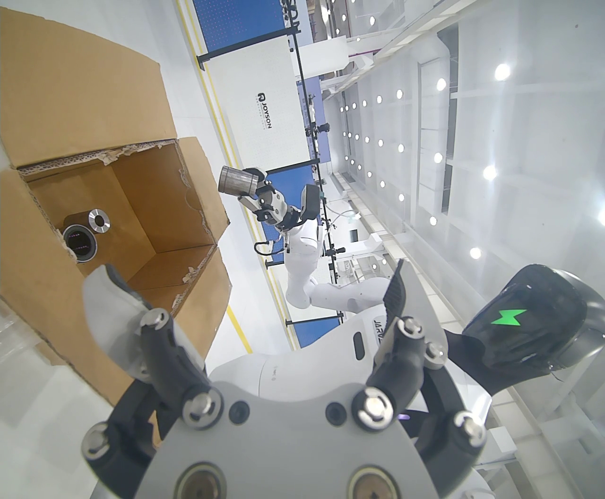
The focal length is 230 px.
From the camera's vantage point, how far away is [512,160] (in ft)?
12.785

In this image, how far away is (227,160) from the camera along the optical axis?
114.15 inches

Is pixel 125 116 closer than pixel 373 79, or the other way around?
pixel 125 116

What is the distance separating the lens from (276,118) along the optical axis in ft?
8.897

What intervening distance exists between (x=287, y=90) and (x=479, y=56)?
4448 mm

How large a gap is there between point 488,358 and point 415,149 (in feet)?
22.390

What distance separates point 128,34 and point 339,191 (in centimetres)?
713.0

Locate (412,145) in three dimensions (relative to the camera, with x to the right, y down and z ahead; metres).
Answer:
(3.270, -2.863, 5.846)

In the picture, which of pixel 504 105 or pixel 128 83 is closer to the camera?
pixel 128 83

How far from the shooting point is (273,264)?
383.4 cm

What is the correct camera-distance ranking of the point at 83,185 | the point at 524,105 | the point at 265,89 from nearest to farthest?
the point at 83,185
the point at 265,89
the point at 524,105

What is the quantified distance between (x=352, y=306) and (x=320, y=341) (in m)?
0.194

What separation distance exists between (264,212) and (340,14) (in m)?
8.069

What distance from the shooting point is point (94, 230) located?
32.9cm

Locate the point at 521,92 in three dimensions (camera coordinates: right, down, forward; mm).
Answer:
(4036, -2800, 3495)

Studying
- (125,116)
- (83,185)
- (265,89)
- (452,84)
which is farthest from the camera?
(452,84)

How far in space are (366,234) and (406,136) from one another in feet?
9.839

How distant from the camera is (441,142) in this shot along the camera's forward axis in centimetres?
518.8

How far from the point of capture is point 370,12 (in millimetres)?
5172

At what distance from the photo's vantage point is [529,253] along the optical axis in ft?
12.423

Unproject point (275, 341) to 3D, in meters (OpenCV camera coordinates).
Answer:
(-0.233, 1.482, 3.815)

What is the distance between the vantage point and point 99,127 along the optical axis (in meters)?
0.236
